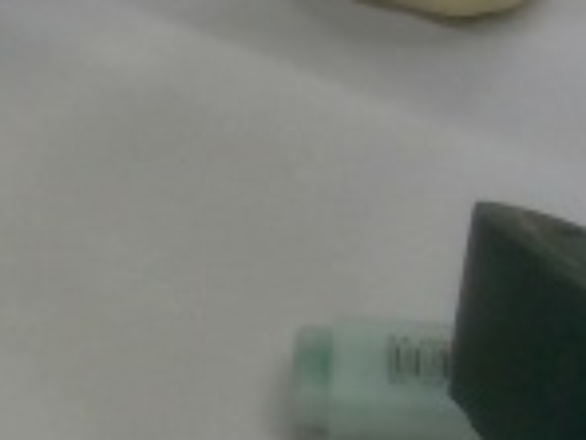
I'd like to know which is nearer the camera: pixel (445, 251) or pixel (540, 327). Use a full sentence.
In the depth comparison of pixel (445, 251) and pixel (540, 327), the closer one is pixel (540, 327).
Quick one: depth of pixel (508, 176)? Give it in millimeters. Use a full sentence.
Relative to the camera, pixel (508, 176) sits at a depth of 228 millimetres.
Find the depth of pixel (168, 303). Give it in millimeters. Use a full sentence.
The camera sees pixel (168, 303) at a depth of 198 millimetres.
Along the viewing direction, how far away is pixel (17, 148)? Give it in millimeters. Use a full sentence.
The depth of pixel (17, 148) is 231 millimetres.
Calculate the distance from pixel (17, 148) to pixel (108, 239). Give it in millimeters. Use a full sentence.
The vector from pixel (17, 148) to pixel (108, 239) has a length of 45 millimetres.
Compute the depth of pixel (108, 239) in camera coordinates. Give it in millimeters. Use a full sentence.
Pixel (108, 239) sits 210 millimetres from the camera.
If I drew a straight line from pixel (275, 315) to pixel (168, 303), how long would it be? Give it in millimeters. Use a full sentence.
A straight line from pixel (275, 315) to pixel (168, 303) would be 24 millimetres long.
